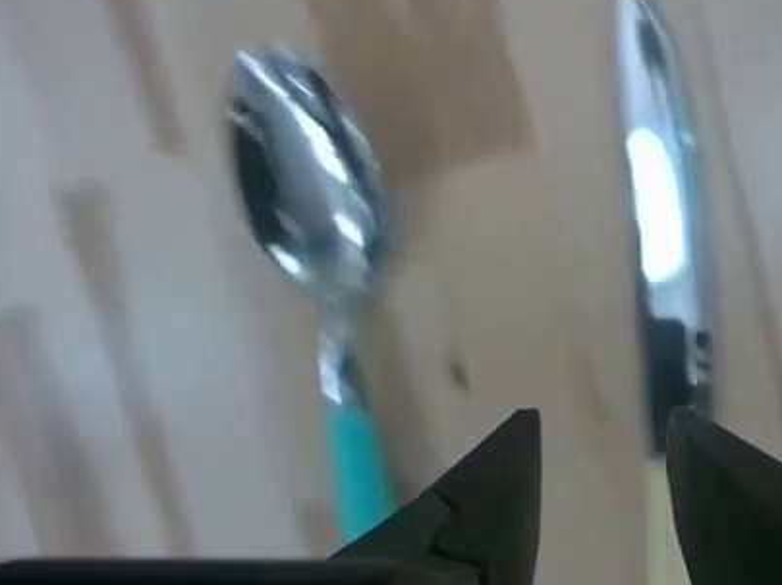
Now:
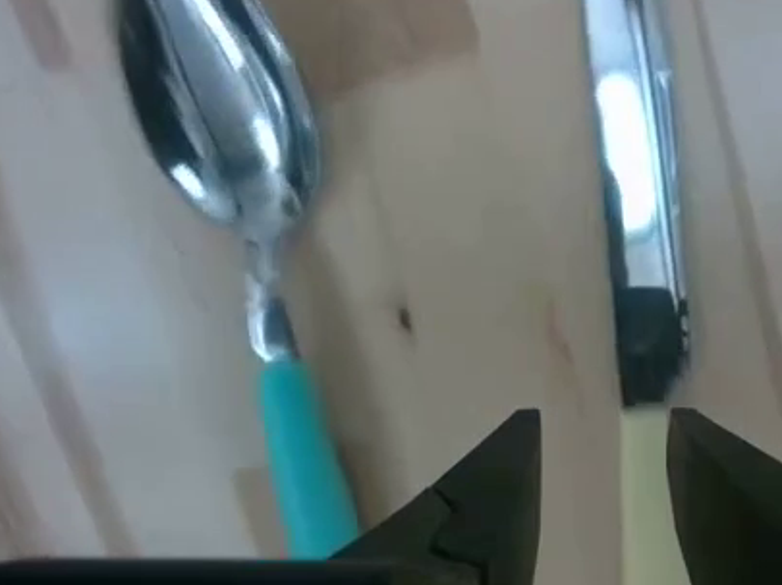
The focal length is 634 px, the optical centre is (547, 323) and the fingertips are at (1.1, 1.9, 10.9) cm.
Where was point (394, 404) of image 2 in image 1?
[447, 450]
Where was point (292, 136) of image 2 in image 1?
[367, 212]
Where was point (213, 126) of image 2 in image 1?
[301, 203]
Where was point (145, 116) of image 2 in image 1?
[247, 193]
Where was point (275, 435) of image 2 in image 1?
[339, 471]
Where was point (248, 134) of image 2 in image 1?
[330, 210]
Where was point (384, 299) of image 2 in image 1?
[441, 359]
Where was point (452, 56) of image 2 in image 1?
[509, 152]
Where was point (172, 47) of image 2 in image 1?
[273, 142]
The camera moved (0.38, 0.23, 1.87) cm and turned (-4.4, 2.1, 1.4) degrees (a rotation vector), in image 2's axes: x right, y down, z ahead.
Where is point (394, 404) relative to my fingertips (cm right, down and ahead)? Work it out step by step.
Match in image 1: (447, 450)
Lens distortion: small
Corrected for the turn = (447, 450) rotated by (4.4, -2.1, -1.4) degrees = (427, 403)
Shift in x = 427 - 394 = 33 px
Pixels from centre = 427 - 547 = -120 px
Depth = (focal length × move right - pixels from centre × move ahead) / shift = (634 × 0.38 - (-120) × 1.87) / 33 = (240.92 - (-224.4)) / 33 = 465.32 / 33 = 14.1 cm
Right of the camera = (x - centre x) × depth / focal length = (394 - 547) × 14.1 / 634 = -3.4 cm
Down from the camera = (y - centre y) × depth / focal length = (404 - 323) × 14.1 / 634 = 1.8 cm
From the fingertips = (right, down, depth) - fingertips = (-3.4, 1.8, 14.1) - (1.1, 1.9, 10.9) = (-4.5, -0.1, 3.2) cm
Between the fingers? no
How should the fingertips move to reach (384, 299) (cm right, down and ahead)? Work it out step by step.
Match in image 1: (441, 359)
Lens distortion: small
Corrected for the turn = (441, 359) rotated by (4.4, -2.1, -1.4) degrees = (417, 313)
Shift in x = 417 - 384 = 33 px
Pixels from centre = 417 - 547 = -130 px
Depth = (focal length × move right - pixels from centre × move ahead) / shift = (634 × 0.38 - (-130) × 1.87) / 33 = (240.92 - (-243.1)) / 33 = 484.02 / 33 = 14.7 cm
Right of the camera = (x - centre x) × depth / focal length = (384 - 547) × 14.7 / 634 = -3.8 cm
Down from the camera = (y - centre y) × depth / focal length = (299 - 323) × 14.7 / 634 = -0.6 cm
From the fingertips = (right, down, depth) - fingertips = (-3.8, -0.6, 14.7) - (1.1, 1.9, 10.9) = (-4.9, -2.5, 3.8) cm
Between the fingers? no
